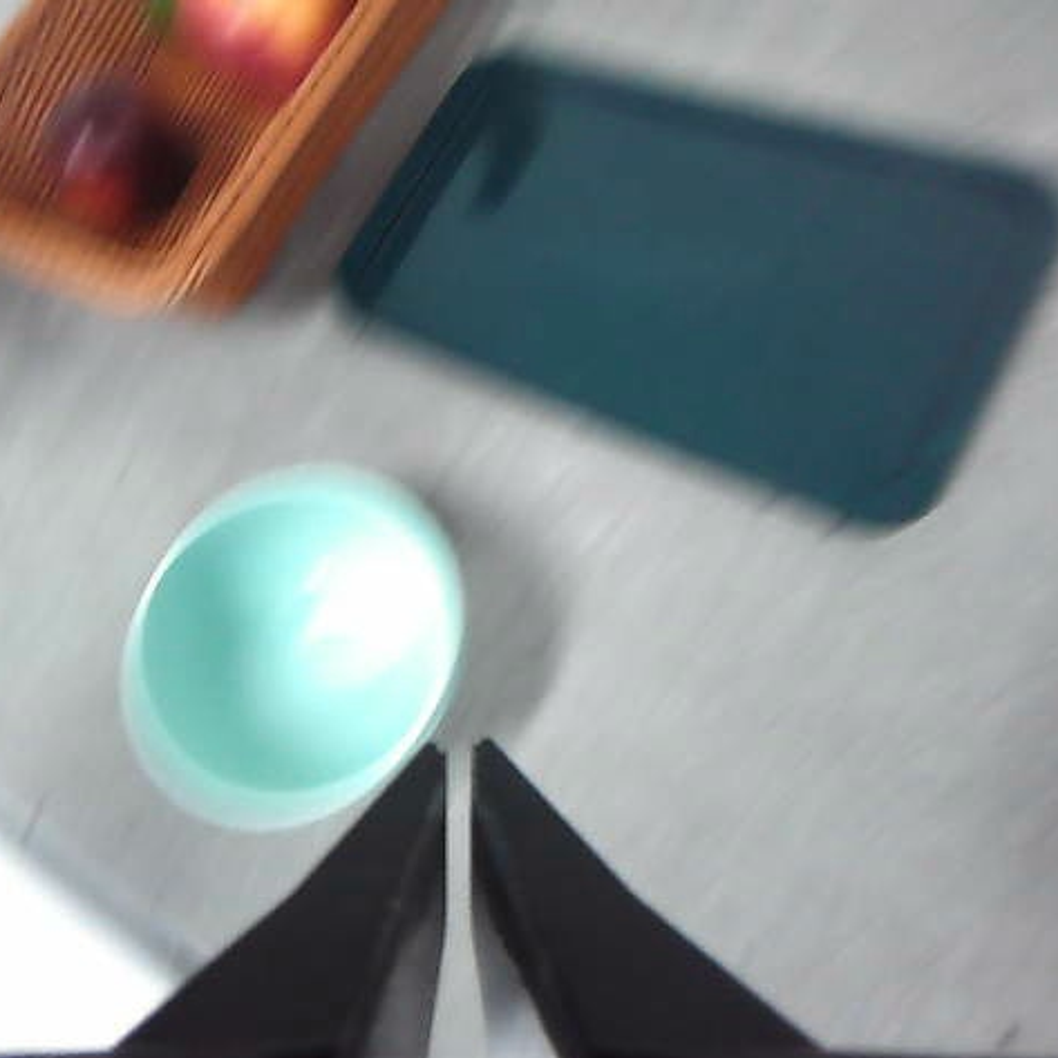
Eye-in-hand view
> Work out how long the dark green tray is. Answer in centimetres. Answer in JSON.
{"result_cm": 27}
